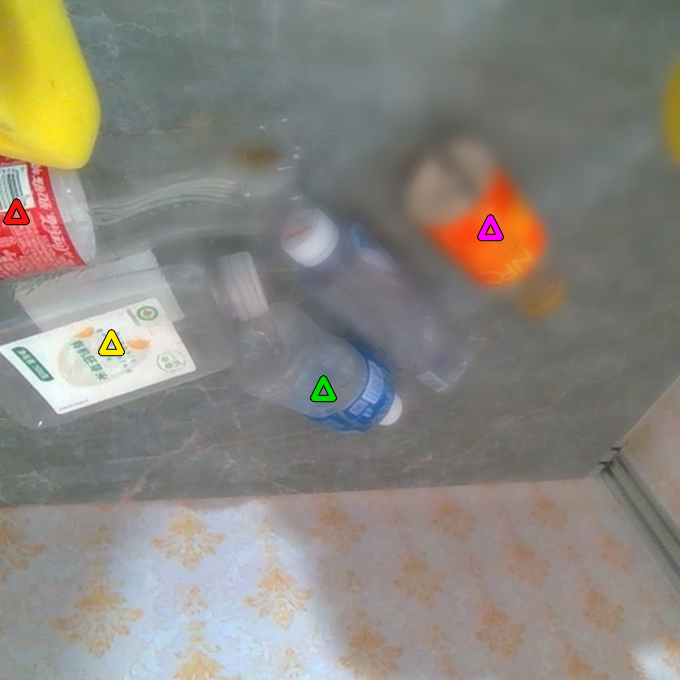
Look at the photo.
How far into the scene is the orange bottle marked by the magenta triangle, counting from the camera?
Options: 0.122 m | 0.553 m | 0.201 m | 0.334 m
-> 0.334 m
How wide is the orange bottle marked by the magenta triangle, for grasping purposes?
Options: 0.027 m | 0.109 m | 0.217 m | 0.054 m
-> 0.054 m
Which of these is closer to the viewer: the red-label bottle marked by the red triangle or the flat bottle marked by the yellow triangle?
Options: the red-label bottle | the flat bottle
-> the red-label bottle
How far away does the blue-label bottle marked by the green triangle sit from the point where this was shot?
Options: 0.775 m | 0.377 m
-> 0.377 m
